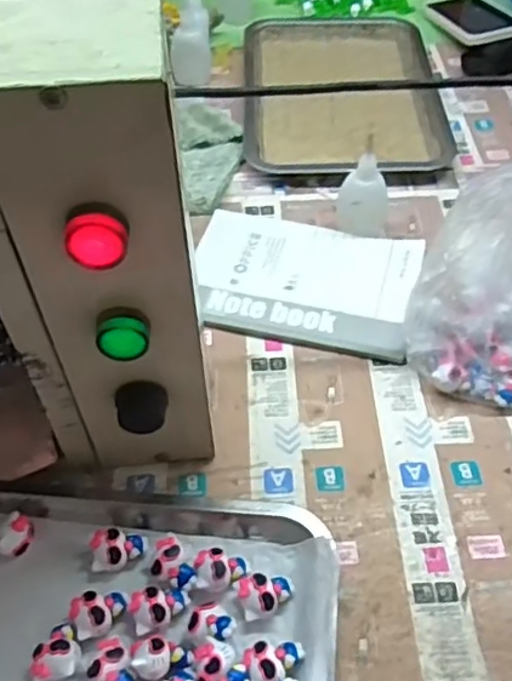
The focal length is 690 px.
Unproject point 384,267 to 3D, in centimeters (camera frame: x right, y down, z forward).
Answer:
(11.1, -6.3, 60.0)

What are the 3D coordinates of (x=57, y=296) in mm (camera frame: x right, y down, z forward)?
(-102, -22, 357)

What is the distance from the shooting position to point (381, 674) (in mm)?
384

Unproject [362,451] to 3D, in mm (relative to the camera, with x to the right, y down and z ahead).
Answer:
(76, 80, 485)

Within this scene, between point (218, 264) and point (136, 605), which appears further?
point (218, 264)

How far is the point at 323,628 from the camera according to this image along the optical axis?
0.379 metres

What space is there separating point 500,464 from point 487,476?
14 millimetres

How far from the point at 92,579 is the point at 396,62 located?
0.670 m

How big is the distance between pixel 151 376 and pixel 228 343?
5.82 inches

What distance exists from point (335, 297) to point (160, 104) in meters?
0.319

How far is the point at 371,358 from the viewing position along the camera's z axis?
1.779ft

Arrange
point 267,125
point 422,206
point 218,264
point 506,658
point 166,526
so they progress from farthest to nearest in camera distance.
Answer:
point 267,125, point 422,206, point 218,264, point 166,526, point 506,658

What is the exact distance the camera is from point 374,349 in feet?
1.781

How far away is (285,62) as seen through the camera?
2.704ft

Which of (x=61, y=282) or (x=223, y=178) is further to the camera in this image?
(x=223, y=178)

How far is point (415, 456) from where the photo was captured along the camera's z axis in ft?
1.577

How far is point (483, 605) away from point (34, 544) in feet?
0.938

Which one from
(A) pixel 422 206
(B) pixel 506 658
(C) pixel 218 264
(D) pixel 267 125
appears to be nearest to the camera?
(B) pixel 506 658

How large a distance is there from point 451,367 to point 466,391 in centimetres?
2.2

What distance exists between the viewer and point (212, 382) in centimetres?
52.7

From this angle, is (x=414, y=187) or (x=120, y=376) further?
(x=414, y=187)

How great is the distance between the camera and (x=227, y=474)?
475mm

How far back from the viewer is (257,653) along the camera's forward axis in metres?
0.372
